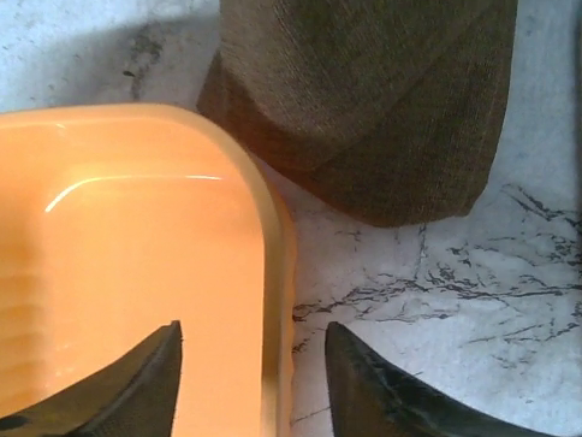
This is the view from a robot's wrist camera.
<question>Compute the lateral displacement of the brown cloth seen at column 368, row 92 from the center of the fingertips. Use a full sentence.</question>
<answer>I need to move sideways to line up with the brown cloth seen at column 368, row 92, and the move is 1.5 inches right.</answer>
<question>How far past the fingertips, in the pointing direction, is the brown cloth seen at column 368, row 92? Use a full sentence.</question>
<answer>To be level with the brown cloth seen at column 368, row 92, the gripper must still advance 2.1 inches.</answer>
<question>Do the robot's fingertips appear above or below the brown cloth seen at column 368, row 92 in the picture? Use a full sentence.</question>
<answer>In the picture, the robot's fingertips are below the brown cloth seen at column 368, row 92.</answer>
